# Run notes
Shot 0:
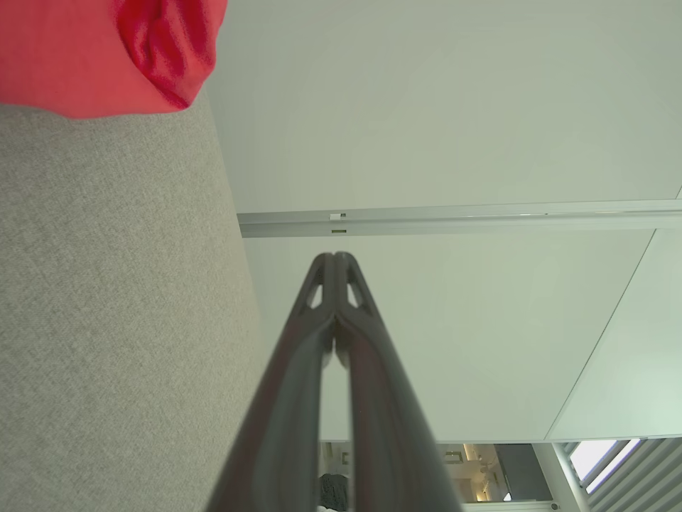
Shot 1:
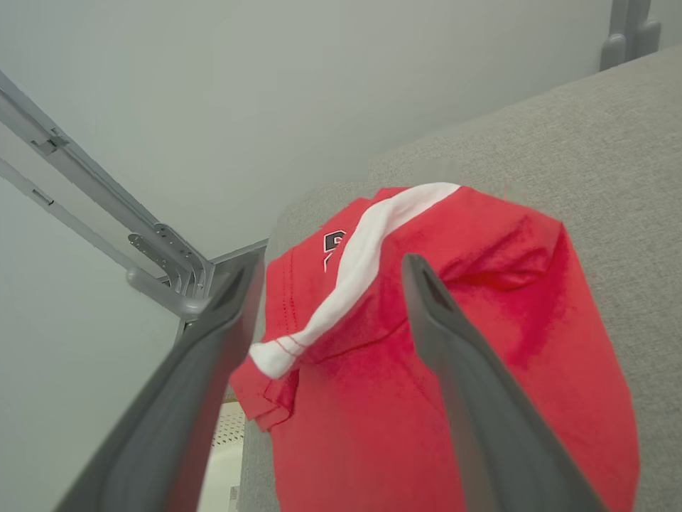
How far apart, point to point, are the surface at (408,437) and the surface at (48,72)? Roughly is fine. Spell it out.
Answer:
seventy-four centimetres
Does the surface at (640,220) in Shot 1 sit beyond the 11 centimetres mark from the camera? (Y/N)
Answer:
Y
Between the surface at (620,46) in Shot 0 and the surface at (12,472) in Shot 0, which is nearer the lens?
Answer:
the surface at (12,472) in Shot 0
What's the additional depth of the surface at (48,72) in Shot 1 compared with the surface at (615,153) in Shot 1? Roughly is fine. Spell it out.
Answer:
twenty-four centimetres
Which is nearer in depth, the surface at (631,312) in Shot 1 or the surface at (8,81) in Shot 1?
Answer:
the surface at (631,312) in Shot 1
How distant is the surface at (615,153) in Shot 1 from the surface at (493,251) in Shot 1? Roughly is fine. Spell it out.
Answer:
nineteen centimetres
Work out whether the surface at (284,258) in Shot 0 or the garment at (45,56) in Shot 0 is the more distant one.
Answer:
the surface at (284,258) in Shot 0
